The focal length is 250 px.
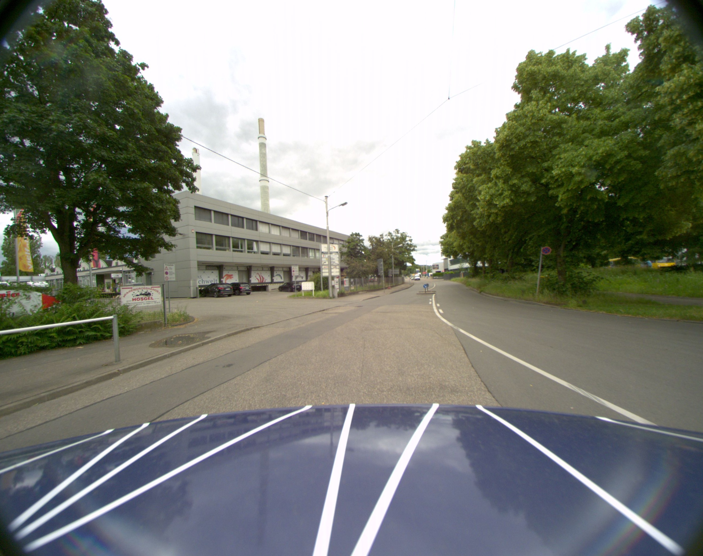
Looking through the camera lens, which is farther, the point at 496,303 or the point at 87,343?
the point at 496,303

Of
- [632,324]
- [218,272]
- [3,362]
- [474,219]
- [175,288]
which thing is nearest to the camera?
[3,362]

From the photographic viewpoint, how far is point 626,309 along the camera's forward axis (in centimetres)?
1030

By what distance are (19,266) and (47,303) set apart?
11.4 metres

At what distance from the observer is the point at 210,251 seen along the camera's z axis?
101 ft

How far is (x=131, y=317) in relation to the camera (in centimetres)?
848

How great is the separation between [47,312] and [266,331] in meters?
5.61

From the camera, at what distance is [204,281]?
33045mm

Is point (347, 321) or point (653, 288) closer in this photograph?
point (347, 321)

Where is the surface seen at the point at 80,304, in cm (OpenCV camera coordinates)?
(-757, 67, 686)

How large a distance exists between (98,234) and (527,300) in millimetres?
21565

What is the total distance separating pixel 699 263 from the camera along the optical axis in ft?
58.0

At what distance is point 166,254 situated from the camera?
10157 millimetres

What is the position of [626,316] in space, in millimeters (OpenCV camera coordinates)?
(9899, 1299, 8937)

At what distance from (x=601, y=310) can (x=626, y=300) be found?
134 inches

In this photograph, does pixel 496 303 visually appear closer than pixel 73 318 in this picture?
No

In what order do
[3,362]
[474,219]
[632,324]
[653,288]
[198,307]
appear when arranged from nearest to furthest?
[3,362], [632,324], [653,288], [198,307], [474,219]

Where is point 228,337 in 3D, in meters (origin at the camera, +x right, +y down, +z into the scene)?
(-3.95, 1.79, 7.87)

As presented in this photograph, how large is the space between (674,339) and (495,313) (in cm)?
520

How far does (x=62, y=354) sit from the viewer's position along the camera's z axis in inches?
250

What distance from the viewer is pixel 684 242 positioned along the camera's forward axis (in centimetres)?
1924

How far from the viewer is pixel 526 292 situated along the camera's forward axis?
49.6ft

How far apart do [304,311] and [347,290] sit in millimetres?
11892
